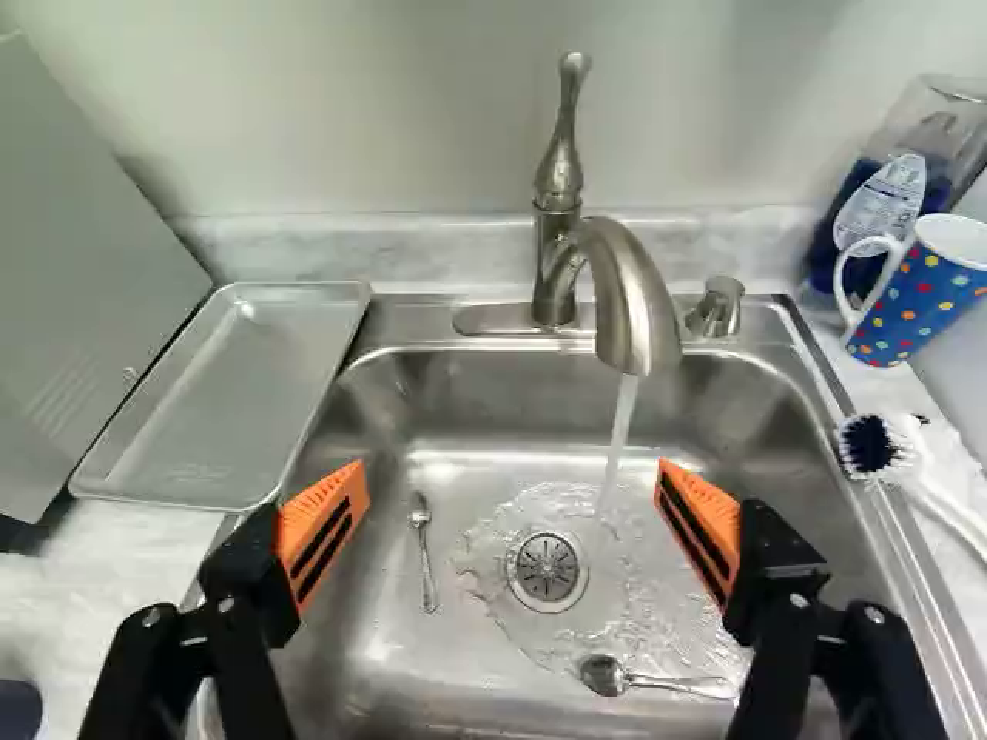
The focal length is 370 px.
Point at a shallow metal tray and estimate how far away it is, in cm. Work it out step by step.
Pixel: (233, 392)
Edges: (158, 503), (324, 282)
Size in the image = sqrt((324 - 158)^2 + (503 - 282)^2) = 276 px
True size: about 32.4 cm
Distance from the camera = focal length * true size / size in the image = 370 * 32.4 / 276 = 43.4 cm
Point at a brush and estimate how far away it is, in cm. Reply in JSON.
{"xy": [881, 447], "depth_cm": 31.5}
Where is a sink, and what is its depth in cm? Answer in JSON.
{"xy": [757, 409], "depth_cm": 42.8}
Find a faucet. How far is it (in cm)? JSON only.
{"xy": [629, 301], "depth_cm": 21.6}
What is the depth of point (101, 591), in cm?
32.0
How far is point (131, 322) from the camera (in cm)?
41.2
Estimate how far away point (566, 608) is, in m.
0.48
